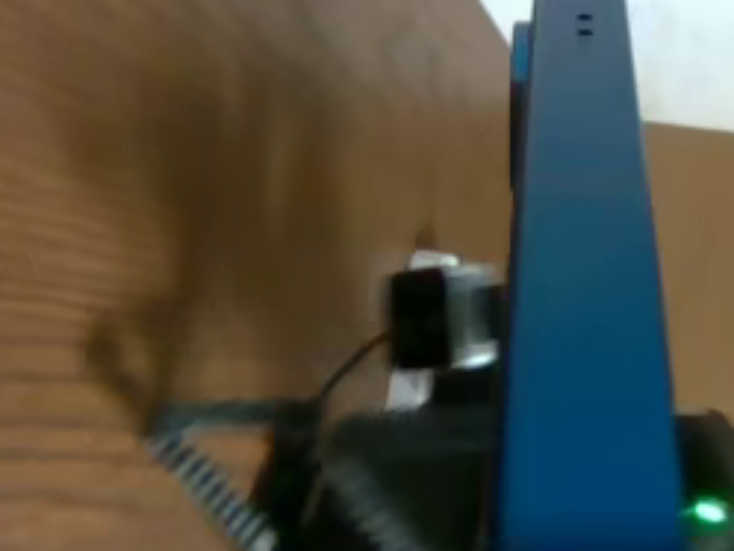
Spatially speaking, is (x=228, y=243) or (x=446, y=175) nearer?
(x=228, y=243)

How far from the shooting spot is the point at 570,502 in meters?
0.063

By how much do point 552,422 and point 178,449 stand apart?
313 mm

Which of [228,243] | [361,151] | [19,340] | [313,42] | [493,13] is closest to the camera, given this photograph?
[19,340]

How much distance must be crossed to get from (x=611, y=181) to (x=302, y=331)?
469 millimetres

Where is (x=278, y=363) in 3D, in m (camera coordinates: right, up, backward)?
(-0.044, -0.047, -0.531)

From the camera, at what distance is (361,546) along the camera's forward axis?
1.174ft

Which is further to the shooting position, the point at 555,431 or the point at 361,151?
the point at 361,151

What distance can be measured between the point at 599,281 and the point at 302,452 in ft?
1.103

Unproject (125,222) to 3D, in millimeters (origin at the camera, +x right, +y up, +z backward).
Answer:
(-87, 20, -382)

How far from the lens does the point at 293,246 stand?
0.523 meters

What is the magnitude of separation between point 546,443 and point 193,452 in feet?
1.034

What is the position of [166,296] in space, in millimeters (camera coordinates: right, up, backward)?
(-79, -8, -419)

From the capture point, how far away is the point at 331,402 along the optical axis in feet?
1.973

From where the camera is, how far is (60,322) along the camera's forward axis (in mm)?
358

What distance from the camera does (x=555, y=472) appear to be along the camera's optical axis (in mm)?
65

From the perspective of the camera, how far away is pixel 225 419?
385 millimetres

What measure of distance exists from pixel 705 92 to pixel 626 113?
87.6 centimetres

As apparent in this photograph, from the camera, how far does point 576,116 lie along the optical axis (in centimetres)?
9.8

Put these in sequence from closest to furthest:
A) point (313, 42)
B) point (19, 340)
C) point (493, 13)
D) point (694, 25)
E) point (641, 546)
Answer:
1. point (641, 546)
2. point (19, 340)
3. point (313, 42)
4. point (694, 25)
5. point (493, 13)

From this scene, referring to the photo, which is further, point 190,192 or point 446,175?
point 446,175

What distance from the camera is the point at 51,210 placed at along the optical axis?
13.52 inches

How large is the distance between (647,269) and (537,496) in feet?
0.082
